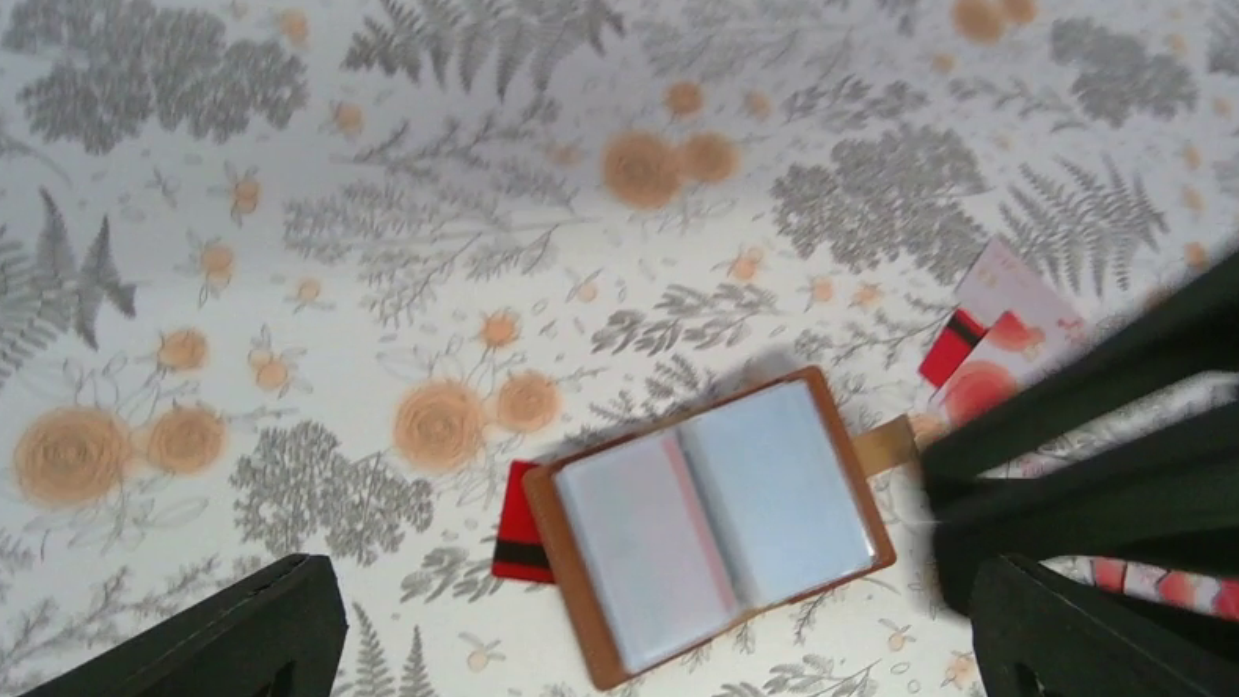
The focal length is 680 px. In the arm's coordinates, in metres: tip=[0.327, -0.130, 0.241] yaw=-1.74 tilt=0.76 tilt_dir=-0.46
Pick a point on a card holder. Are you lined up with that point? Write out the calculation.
Card holder: at (881, 449)
Going straight down, the gripper lands at: (530, 560)
Error right in the image ≈ 0.179 m
Error up in the image ≈ 0.053 m
Image right, in the arm's axes = (cos(yaw), sin(yaw)) = (cos(-1.74), sin(-1.74)) = (-0.168, -0.986)
Image up, in the arm's axes = (-sin(yaw), cos(yaw)) = (0.986, -0.168)
Move = error right × image right + error up × image up = 0.179 × (-0.168, -0.986) + 0.053 × (0.986, -0.168) = (0.022, -0.185) m
New position = tip + move = (0.327, -0.130) + (0.022, -0.185) = (0.349, -0.315) m
Length of the move = √(0.022² + (-0.185)²) = 0.186 m
Lined up (within 0.02 m)? 0.186 ≥ 0.02, so no
